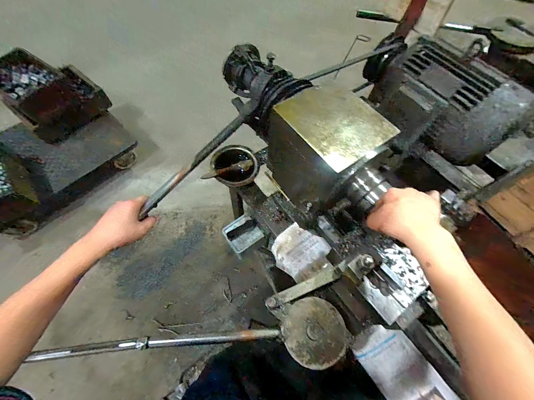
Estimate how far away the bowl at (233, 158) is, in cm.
65.9
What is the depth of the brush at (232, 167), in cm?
66.9
